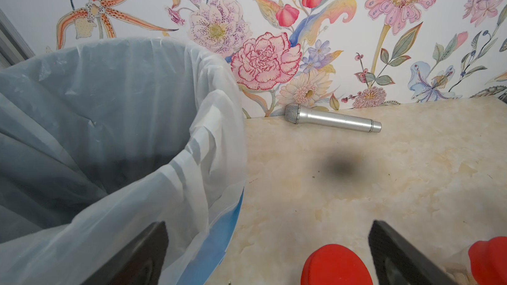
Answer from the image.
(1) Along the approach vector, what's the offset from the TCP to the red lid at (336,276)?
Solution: 5.9 cm.
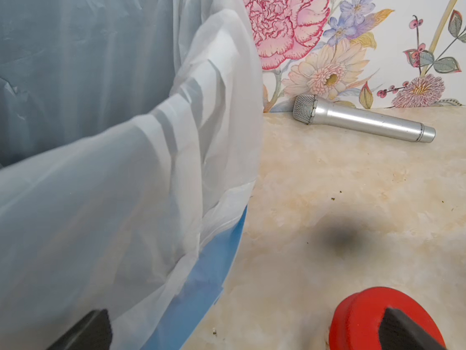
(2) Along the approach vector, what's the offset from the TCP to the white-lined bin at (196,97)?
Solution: 4.6 cm.
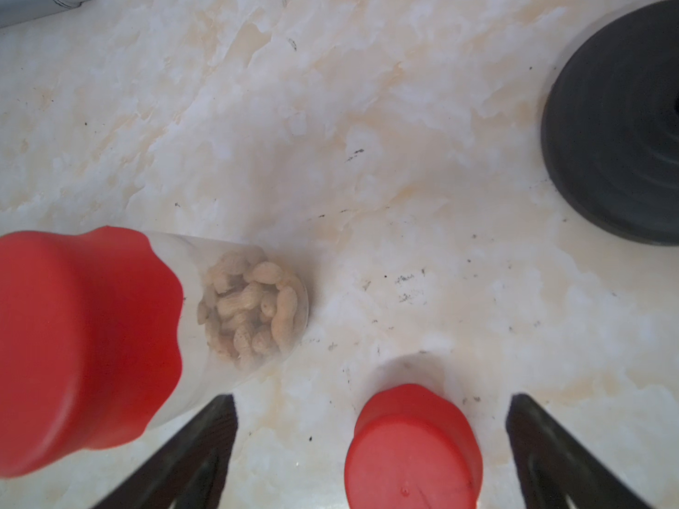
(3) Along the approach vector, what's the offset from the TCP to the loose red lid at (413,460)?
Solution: 2.4 cm.
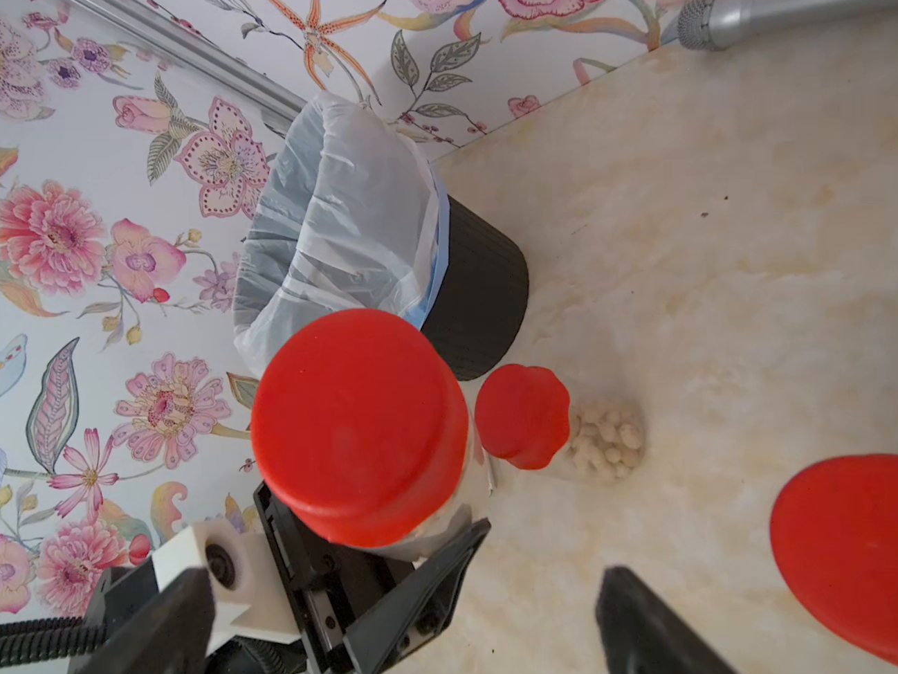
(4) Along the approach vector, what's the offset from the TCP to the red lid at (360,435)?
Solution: 4.3 cm.
